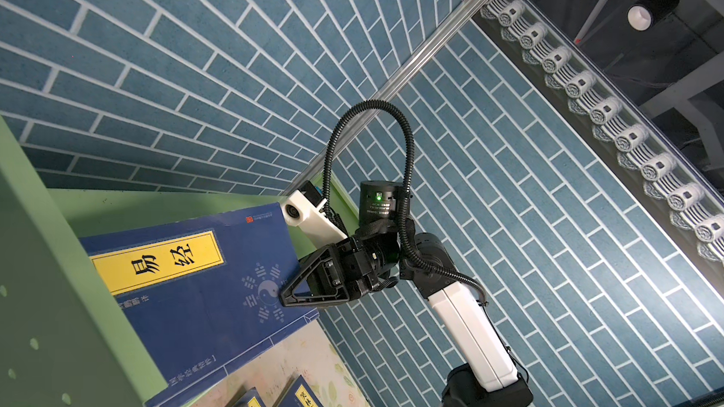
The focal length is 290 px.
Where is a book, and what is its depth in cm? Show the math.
Pixel: (195, 276)
Endpoints: (179, 221), (237, 368)
Apparent size = √((237 − 179)² + (368 − 221)²) = 158 px
Real size ≈ 13.4 cm
Depth = focal length × real size / apparent size = 290 × 13.4 / 158 = 24.6 cm
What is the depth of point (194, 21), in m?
0.399
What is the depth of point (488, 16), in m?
0.732
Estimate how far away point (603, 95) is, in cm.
65.4
